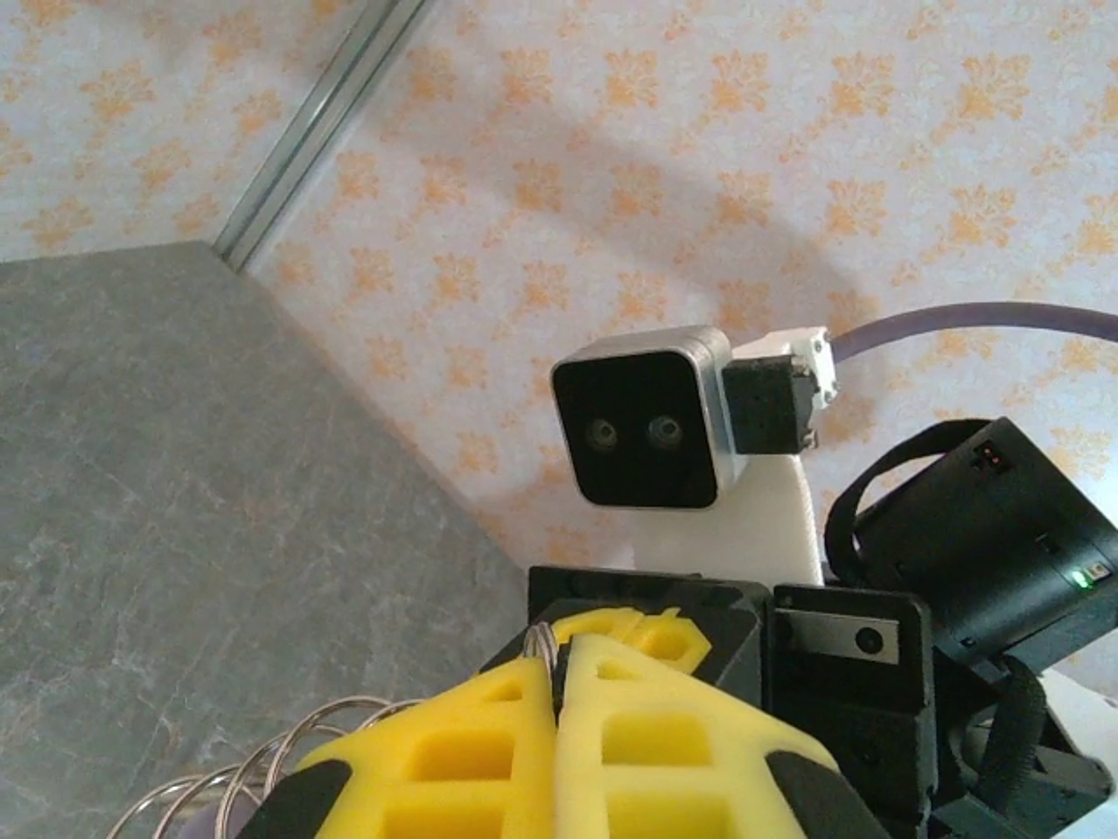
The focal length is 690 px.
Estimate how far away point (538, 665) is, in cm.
8.4
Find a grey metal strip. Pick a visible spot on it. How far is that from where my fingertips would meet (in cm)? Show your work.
Where the fingertips would meet: pixel (559, 675), depth ≈ 9.4 cm
Grey metal strip: pixel (351, 77), depth ≈ 63.7 cm
Ahead = object depth - fingertip depth = 63.7 - 9.4 = 54.3 cm
Right of the fingertips ≈ -18.7 cm
Down from the fingertips ≈ -35.5 cm
Total distance = √(ahead² + right² + down²) = √(54.3² + (-18.7)² + (-35.5)²) = 67.5 cm
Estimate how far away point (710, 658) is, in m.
0.133
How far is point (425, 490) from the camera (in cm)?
69.9
